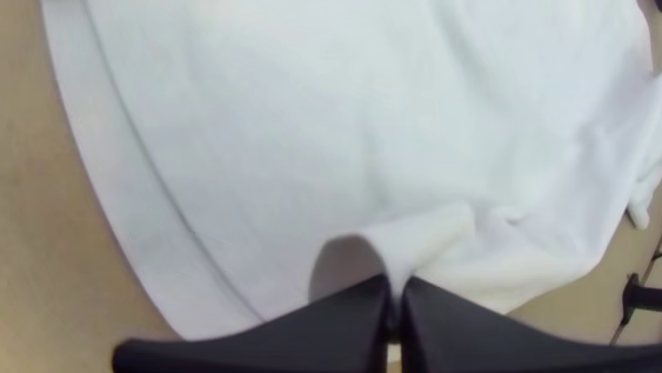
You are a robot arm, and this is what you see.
- What's the range from the camera to the surface at (x=503, y=35)? Round it. Say it as you would aloud.
- twenty-five centimetres
- Which of these is closer to the viewer: the surface at (x=479, y=71) or the surface at (x=65, y=186)?
- the surface at (x=65, y=186)
- Is the surface at (x=249, y=31) in excess of 7 centimetres from the lens?
- yes
- Is the surface at (x=569, y=48) nearer than 40 centimetres to the camera or not?
- yes
- Could you tell me how far apart the surface at (x=569, y=48) and the surface at (x=65, y=186) really are? Round it. Say it as you would aloud.
- thirty-seven centimetres
- depth from camera for the surface at (x=403, y=78)
Round it. Say it as you would aloud.
- twenty-one centimetres
- What depth does the camera see the surface at (x=161, y=222) at? Round it. Say it as you would aloud.
- fifteen centimetres
